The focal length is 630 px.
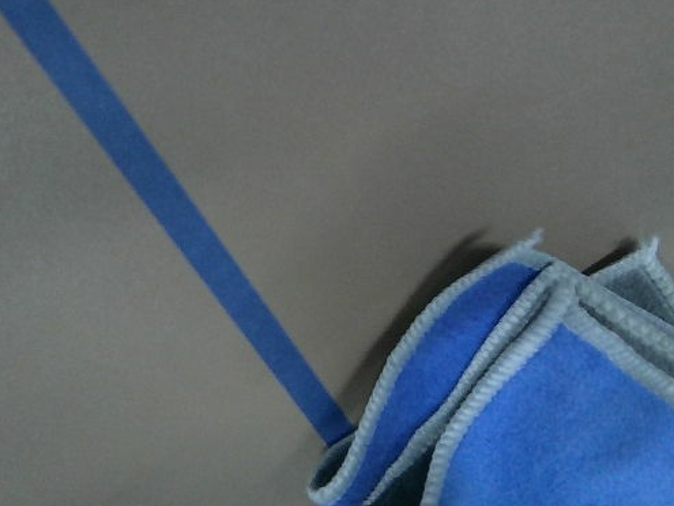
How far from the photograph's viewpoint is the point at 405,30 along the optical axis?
15.0 cm

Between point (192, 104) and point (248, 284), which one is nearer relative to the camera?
point (192, 104)

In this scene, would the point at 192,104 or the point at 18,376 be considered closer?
the point at 192,104

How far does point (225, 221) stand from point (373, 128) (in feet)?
0.148

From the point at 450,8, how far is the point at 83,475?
0.167 meters

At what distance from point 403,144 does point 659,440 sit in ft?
0.372

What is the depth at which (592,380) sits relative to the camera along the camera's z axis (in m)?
0.180

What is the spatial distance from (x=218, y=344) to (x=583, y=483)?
4.46 inches

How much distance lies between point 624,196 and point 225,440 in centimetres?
13.9

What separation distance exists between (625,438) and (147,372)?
0.138 meters

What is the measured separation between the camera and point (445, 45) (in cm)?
15.3

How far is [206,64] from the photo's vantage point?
0.482 ft

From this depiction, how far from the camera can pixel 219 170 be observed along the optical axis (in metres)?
0.158

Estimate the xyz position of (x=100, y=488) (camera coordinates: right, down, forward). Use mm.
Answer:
(-71, 71, 196)

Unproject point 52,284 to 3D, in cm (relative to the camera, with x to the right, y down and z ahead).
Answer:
(-7.2, 0.8, 16.5)

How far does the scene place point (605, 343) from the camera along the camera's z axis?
0.178 metres

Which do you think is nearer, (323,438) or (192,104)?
(192,104)

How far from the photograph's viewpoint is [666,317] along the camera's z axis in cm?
19.8

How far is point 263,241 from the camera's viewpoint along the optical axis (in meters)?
0.168

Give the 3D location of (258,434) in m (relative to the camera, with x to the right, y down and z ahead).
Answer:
(-0.024, 0.055, 0.196)

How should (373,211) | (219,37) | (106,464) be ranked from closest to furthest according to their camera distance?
1. (219,37)
2. (373,211)
3. (106,464)

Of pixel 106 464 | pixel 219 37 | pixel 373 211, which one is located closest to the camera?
pixel 219 37

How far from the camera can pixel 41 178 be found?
153 millimetres
